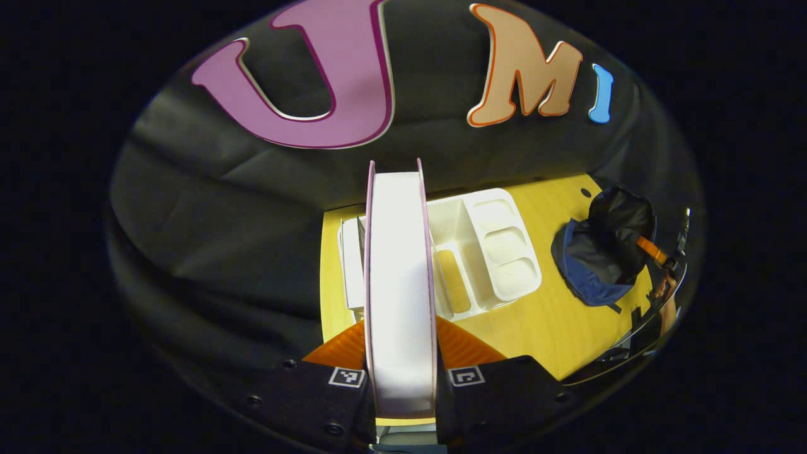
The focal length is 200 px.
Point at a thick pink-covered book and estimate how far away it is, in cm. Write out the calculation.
Position in the image: (399, 284)
Endpoints: (365, 293), (433, 290)
Size in pixels = sqrt((433 - 365)^2 + (293 - 290)^2) = 68 px
Actual size ≈ 3.7 cm
Depth = focal length * actual size / size in pixels = 200 * 3.7 / 68 = 10.9 cm
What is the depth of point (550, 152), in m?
0.419
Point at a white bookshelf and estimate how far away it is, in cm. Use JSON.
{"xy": [470, 252], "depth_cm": 40.0}
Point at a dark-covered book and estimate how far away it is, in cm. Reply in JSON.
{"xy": [353, 267], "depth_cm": 25.9}
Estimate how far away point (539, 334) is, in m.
0.359
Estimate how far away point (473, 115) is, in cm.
27.4
